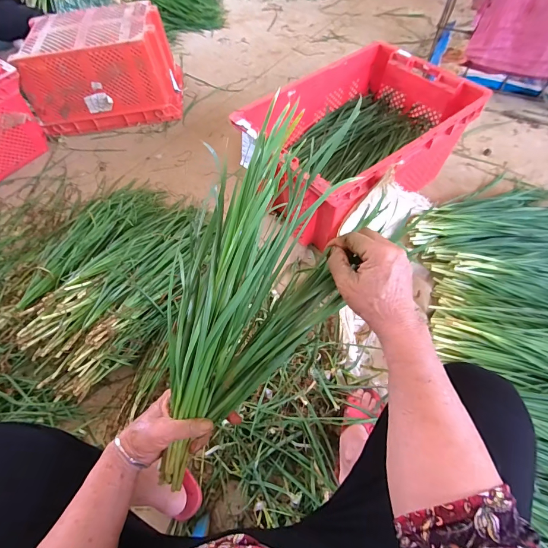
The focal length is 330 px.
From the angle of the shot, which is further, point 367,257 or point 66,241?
point 66,241

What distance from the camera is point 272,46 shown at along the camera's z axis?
181.5cm

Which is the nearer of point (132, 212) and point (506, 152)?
point (132, 212)

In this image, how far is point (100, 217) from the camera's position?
42.08 inches

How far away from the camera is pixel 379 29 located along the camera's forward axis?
6.176 ft

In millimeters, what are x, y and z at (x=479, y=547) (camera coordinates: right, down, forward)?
(162, 218, 278)

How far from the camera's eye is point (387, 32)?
72.68 inches

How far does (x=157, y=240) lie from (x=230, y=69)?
1.195 metres

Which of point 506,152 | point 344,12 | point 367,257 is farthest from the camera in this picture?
point 344,12

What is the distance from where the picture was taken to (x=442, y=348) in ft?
2.673

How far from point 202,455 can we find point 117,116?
4.576 feet

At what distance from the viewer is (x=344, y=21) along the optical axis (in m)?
1.950

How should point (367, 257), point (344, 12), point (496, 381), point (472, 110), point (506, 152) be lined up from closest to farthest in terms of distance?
point (367, 257), point (496, 381), point (472, 110), point (506, 152), point (344, 12)

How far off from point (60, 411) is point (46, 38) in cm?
140.0

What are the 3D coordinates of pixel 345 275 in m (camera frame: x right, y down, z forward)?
(0.077, 0.002, 0.374)

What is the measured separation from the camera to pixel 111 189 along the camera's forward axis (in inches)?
50.02

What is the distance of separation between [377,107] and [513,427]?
1.090m

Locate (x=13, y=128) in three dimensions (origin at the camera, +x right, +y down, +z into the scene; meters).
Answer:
(-1.020, -0.568, 1.237)

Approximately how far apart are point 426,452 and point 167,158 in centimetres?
133.9

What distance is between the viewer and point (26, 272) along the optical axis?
100.1cm

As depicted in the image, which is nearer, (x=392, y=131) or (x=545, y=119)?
(x=392, y=131)

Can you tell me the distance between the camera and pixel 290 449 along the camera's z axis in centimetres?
75.7

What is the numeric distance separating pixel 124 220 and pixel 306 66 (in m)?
1.236
